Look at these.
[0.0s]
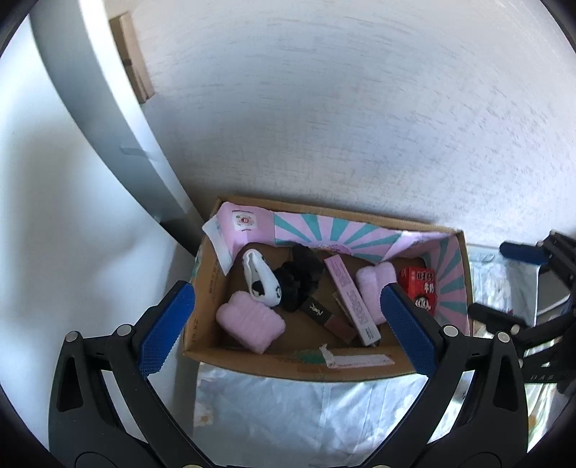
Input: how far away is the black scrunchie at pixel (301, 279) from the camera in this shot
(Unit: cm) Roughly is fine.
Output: 29
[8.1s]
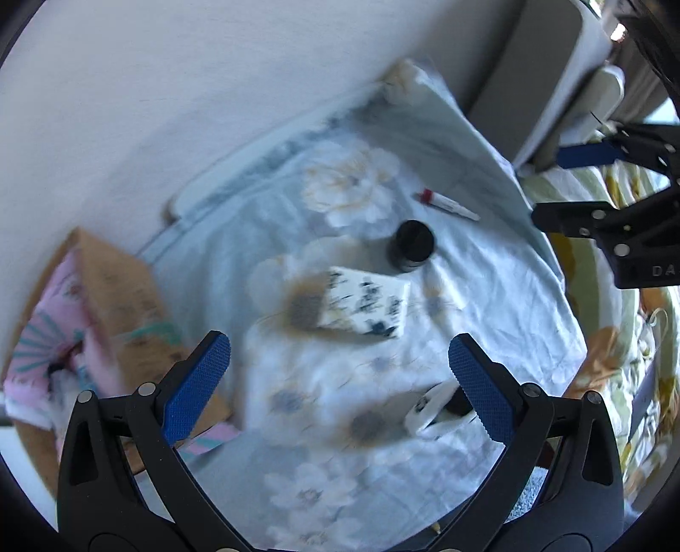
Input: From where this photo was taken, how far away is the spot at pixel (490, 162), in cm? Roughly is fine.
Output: 23
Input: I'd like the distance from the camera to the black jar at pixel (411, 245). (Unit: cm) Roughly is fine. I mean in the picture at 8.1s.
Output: 21
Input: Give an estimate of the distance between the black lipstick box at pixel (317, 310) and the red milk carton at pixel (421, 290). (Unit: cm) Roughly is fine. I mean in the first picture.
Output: 15
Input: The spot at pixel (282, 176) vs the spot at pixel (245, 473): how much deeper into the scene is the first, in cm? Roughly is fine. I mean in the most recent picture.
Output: 8
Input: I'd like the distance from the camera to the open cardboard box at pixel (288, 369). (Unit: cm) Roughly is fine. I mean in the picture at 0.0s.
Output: 19
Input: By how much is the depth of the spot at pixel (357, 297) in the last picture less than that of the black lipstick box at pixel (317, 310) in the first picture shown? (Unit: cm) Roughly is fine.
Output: 8
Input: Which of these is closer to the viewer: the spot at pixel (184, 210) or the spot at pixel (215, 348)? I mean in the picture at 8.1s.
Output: spot at pixel (215, 348)
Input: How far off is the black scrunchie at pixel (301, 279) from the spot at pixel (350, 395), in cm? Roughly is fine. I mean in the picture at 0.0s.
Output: 19
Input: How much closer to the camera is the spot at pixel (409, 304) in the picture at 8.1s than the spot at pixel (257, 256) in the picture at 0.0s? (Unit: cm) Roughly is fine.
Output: 7
